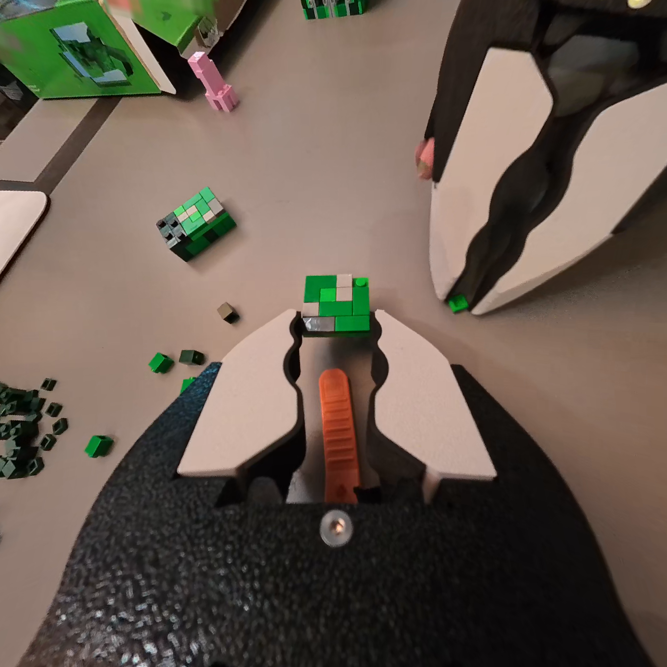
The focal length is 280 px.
<question>For this image, is the camera closer to the orange brick separator at (x=337, y=433) or not, when compared with the spot at (x=486, y=111)? True or false?</question>
<answer>false</answer>
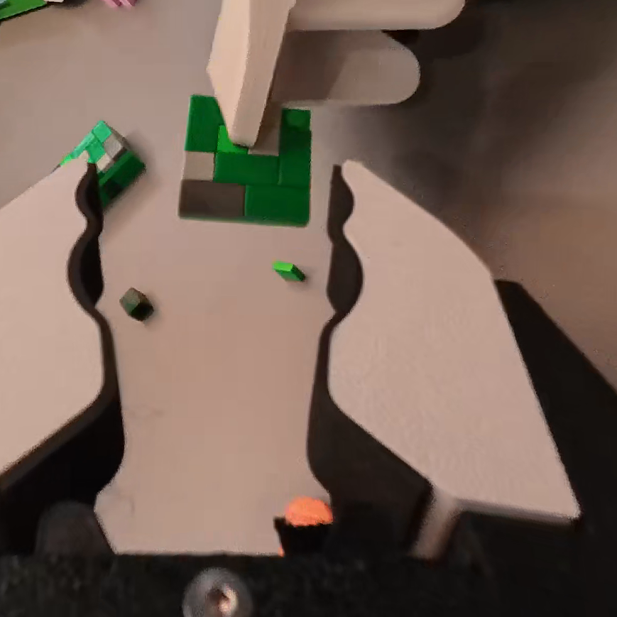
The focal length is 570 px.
<question>For this image, is the camera closer to the spot at (x=94, y=453) or not, when compared with the grey table at (x=600, y=226)? True or false?</question>
<answer>true</answer>
